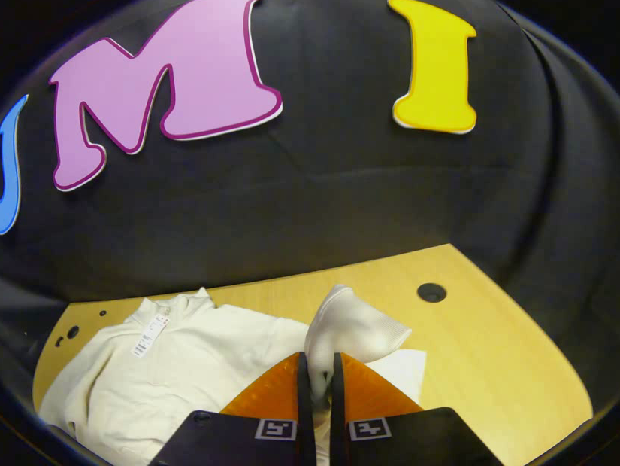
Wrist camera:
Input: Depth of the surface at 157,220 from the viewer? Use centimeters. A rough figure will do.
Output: It's roughly 33 centimeters from the lens.
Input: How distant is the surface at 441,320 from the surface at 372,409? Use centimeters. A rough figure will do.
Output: Roughly 32 centimeters.
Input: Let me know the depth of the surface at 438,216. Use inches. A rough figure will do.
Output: I'd say 18 inches.
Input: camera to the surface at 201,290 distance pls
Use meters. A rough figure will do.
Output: 0.45 meters.
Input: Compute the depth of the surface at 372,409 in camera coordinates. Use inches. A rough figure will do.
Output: 3 inches.
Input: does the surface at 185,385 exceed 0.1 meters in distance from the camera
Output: Yes
